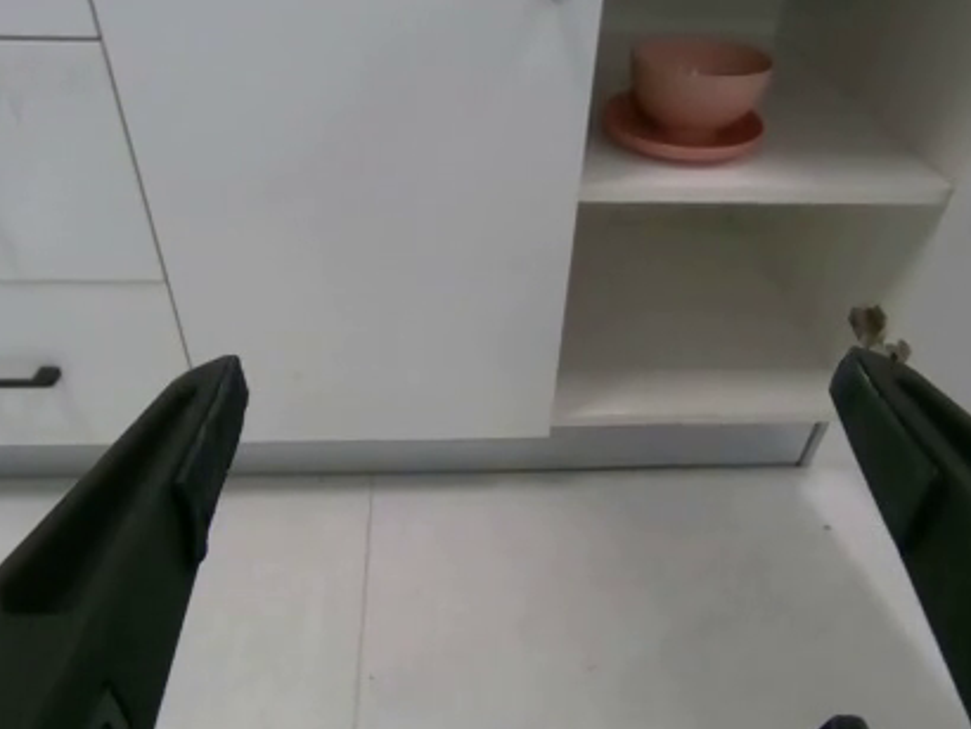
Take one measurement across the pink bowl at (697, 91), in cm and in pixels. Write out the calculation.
Actual size: about 12.8 cm
Endpoints: (633, 91), (763, 91)
Apparent size = 763 - 633 = 130 px
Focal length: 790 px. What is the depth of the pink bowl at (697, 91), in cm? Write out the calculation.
Distance from the camera = focal length * actual size / apparent size = 790 * 12.8 / 130 = 77.8 cm
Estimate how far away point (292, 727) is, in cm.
74.7
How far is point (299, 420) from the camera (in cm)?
87.1
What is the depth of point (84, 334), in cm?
78.4
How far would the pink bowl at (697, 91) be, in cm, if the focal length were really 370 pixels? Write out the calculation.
Distance from the camera = focal length * actual size / apparent size = 370 * 12.8 / 130 = 36.4 cm
